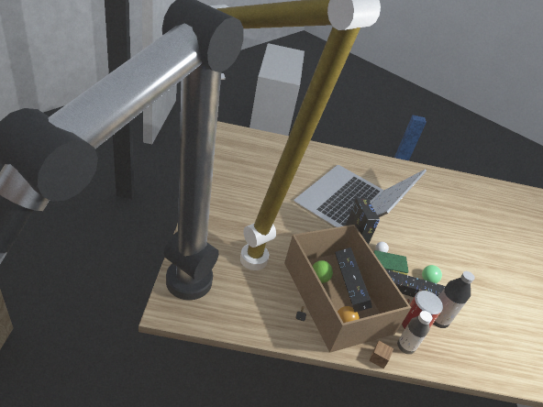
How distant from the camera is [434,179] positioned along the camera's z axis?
1.824 m

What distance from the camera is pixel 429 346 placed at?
123.2cm

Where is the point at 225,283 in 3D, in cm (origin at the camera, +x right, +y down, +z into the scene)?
(-12.6, 21.9, 127.1)

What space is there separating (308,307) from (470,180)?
3.282 ft

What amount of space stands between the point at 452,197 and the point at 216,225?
0.917m

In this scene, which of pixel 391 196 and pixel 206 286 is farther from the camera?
pixel 391 196

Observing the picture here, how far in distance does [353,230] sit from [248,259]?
0.319m

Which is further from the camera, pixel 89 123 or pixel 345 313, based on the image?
pixel 345 313

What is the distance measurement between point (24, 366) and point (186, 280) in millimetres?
997

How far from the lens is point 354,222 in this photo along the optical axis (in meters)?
1.377

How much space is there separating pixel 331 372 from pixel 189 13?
5.315ft

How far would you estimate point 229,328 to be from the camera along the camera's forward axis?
117.0 cm

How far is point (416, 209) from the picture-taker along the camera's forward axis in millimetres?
1661

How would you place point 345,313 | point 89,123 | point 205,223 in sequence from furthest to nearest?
1. point 345,313
2. point 205,223
3. point 89,123

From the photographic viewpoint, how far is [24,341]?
1.827m

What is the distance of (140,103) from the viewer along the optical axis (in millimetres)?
697

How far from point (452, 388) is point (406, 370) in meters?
0.123

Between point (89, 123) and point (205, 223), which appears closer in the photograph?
point (89, 123)

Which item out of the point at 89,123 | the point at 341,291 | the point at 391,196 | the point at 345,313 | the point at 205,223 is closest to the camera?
the point at 89,123

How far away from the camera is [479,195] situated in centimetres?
179.3

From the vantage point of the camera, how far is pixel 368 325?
1143mm

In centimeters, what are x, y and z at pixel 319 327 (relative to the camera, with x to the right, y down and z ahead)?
(12.4, 32.0, 120.2)

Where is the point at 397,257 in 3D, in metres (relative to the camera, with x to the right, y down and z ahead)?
(0.384, 0.164, 1.421)
